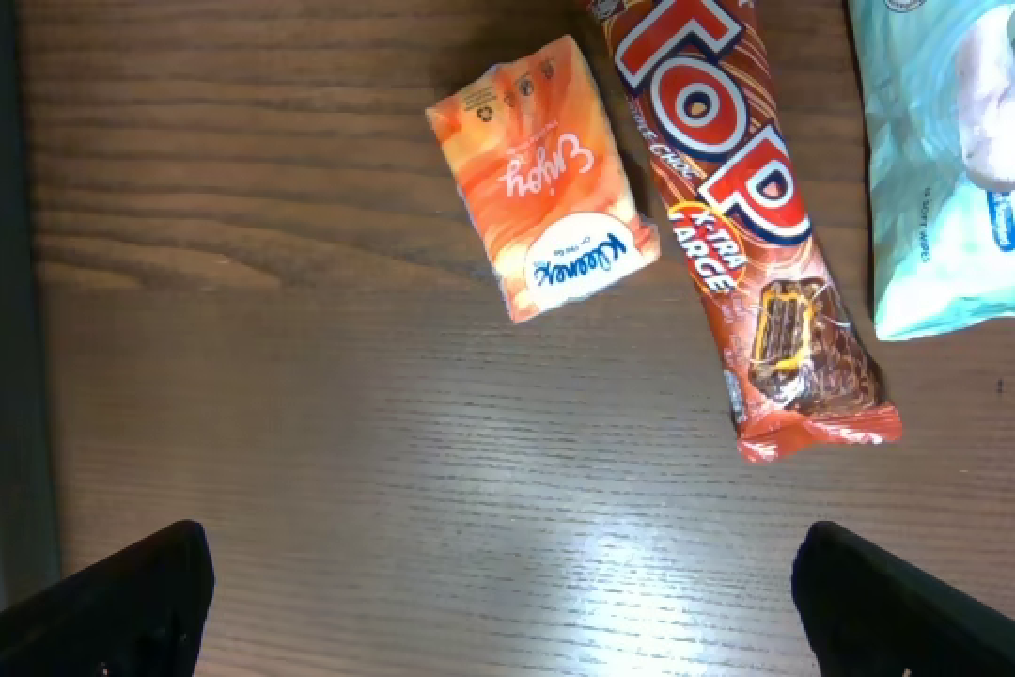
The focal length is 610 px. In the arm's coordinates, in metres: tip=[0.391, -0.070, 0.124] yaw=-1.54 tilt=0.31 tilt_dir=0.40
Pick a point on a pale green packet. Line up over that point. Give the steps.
Pale green packet: pixel (987, 254)
Going straight down, the gripper lands at: (540, 372)
Offset right in the picture ≈ 0.124 m
Offset up in the picture ≈ 0.045 m
Picture right, in the arm's axes = (cos(yaw), sin(yaw)) = (cos(-1.54), sin(-1.54)) = (0.031, -1.000)
Picture up, in the arm's axes = (-sin(yaw), cos(yaw)) = (1.000, 0.031)
Move = offset right × picture right + offset up × picture up = 0.124 × (0.031, -1.000) + 0.045 × (1.000, 0.031) = (0.049, -0.123) m
New position = tip + move = (0.391, -0.070) + (0.049, -0.123) = (0.440, -0.193) m
Length of the move = √(0.049² + (-0.123)²) = 0.132 m
Lined up before moving (within 0.02 m)? 0.132 ≥ 0.02, so no
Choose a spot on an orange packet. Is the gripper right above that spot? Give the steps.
Orange packet: pixel (523, 132)
Going straight down, the gripper lands at: (540, 372)
Offset right in the picture ≈ -0.005 m
Offset up in the picture ≈ 0.080 m
Picture right, in the arm's axes = (cos(yaw), sin(yaw)) = (cos(-1.54), sin(-1.54)) = (0.031, -1.000)
Picture up, in the arm's axes = (-sin(yaw), cos(yaw)) = (1.000, 0.031)
Move = offset right × picture right + offset up × picture up = -0.005 × (0.031, -1.000) + 0.080 × (1.000, 0.031) = (0.080, 0.007) m
New position = tip + move = (0.391, -0.070) + (0.080, 0.007) = (0.471, -0.063) m
Length of the move = √(0.080² + 0.007²) = 0.080 m
Lined up (within 0.02 m)? 0.080 ≥ 0.02, so no
